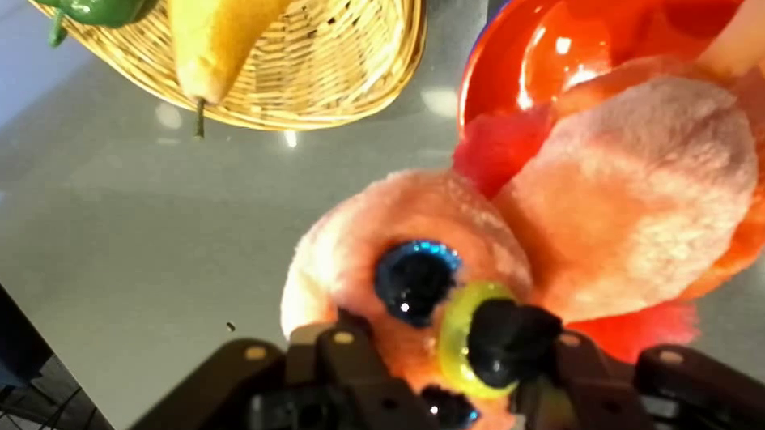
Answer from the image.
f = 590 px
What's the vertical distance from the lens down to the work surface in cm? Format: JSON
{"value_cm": 29.0}
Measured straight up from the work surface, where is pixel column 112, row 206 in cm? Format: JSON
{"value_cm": 0.0}
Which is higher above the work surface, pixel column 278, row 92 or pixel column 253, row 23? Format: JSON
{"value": "pixel column 253, row 23"}
